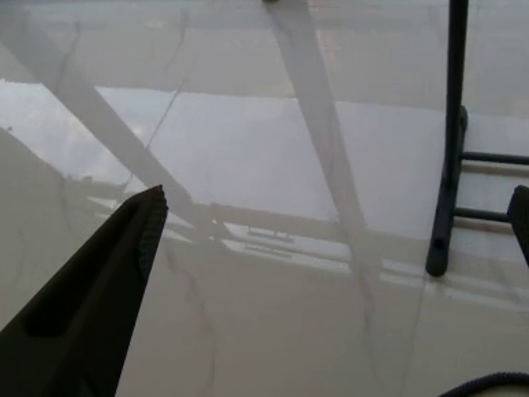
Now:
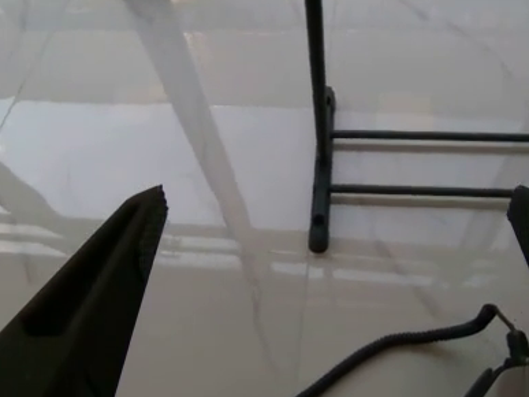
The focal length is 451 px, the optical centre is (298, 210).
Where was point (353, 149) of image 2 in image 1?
[482, 172]
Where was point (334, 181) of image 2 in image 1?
[458, 204]
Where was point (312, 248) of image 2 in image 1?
[429, 271]
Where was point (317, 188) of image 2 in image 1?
[440, 209]
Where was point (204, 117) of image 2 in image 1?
[333, 129]
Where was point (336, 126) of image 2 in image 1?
[467, 147]
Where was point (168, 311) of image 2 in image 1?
[286, 314]
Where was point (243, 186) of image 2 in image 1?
[366, 202]
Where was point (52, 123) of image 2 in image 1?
[198, 127]
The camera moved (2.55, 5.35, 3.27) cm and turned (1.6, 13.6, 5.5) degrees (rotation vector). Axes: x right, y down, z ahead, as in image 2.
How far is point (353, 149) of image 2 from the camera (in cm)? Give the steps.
In image 1: (482, 172)
Lens distortion: small
Corrected for the turn = (482, 172) rotated by (-1.6, -13.6, -5.5) degrees = (363, 175)
Parallax in y = 175 − 149 = 26 px
Pixels from centre = 175 − 210 = -35 px
Depth = (focal length × move down − pixels from centre × move ahead) / parallax = (451 × 5.35 − (-35) × 3.27) / 26 = (2412.85 − (-114.45)) / 26 = 2527.3 / 26 = 97.2 cm
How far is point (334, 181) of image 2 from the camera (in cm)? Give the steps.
In image 1: (458, 204)
Lens distortion: small
Corrected for the turn = (458, 204) rotated by (-1.6, -13.6, -5.5) degrees = (344, 207)
Parallax in y = 207 − 181 = 26 px
Pixels from centre = 207 − 210 = -3 px
Depth = (focal length × move down − pixels from centre × move ahead) / parallax = (451 × 5.35 − (-3) × 3.27) / 26 = (2412.85 − (-9.81)) / 26 = 2422.66 / 26 = 93.2 cm
